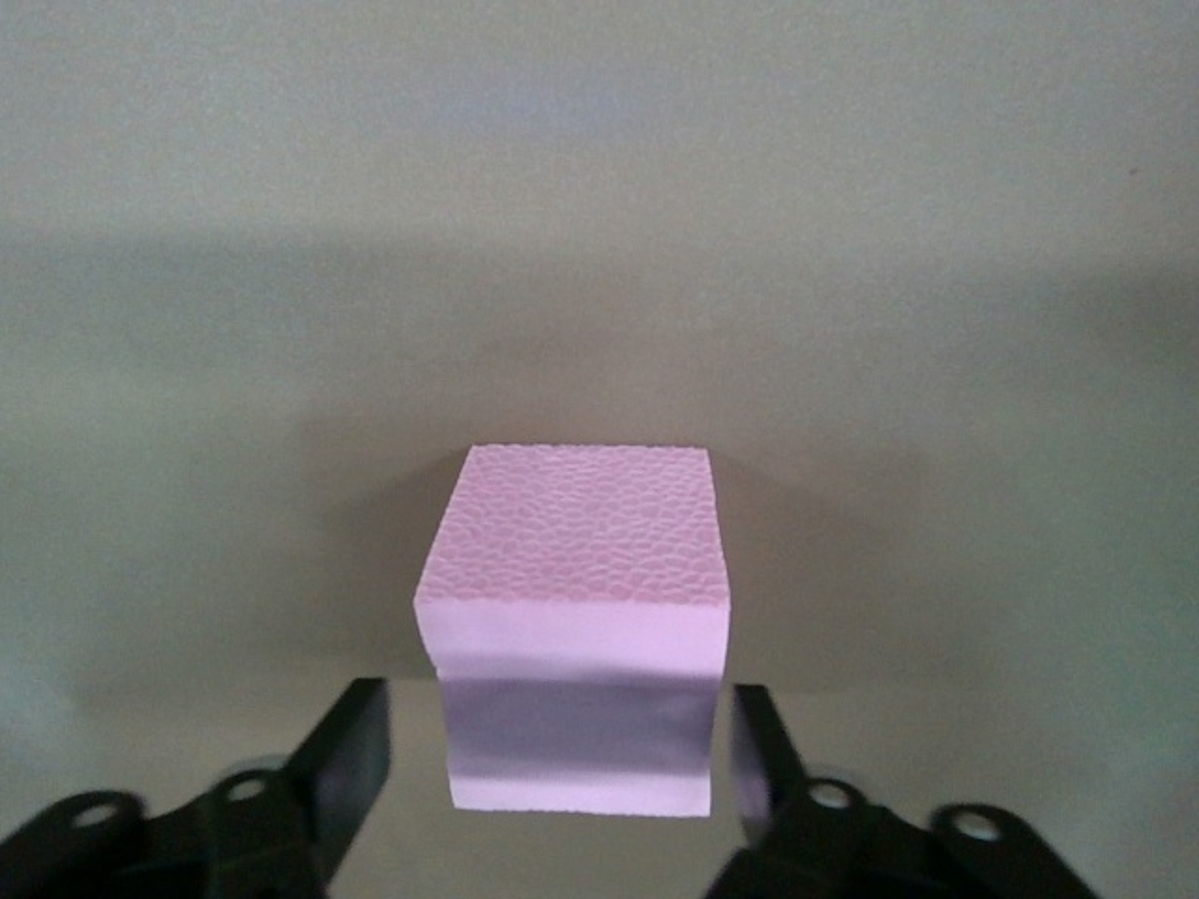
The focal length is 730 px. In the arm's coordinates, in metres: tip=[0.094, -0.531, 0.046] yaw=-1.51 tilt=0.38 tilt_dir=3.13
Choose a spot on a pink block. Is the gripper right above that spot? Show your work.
Pink block: pixel (572, 594)
Going straight down, the gripper lands at: (559, 732)
Error right in the picture ~ 0.005 m
Error up in the picture ~ 0.047 m
Picture right, in the arm's axes = (cos(yaw), sin(yaw)) = (cos(-1.51), sin(-1.51)) = (0.061, -0.998)
Picture up, in the arm's axes = (-sin(yaw), cos(yaw)) = (0.998, 0.061)
Move = error right * picture right + error up * picture up = 0.005 * (0.061, -0.998) + 0.047 * (0.998, 0.061) = (0.047, -0.002) m
Target = tip + move = (0.094, -0.531) + (0.047, -0.002) = (0.141, -0.533) m
Length of the move = sqrt(0.047**2 + (-0.002)**2) = 0.047 m
Lined up (within 0.02 m)? 0.047 >= 0.02, so no
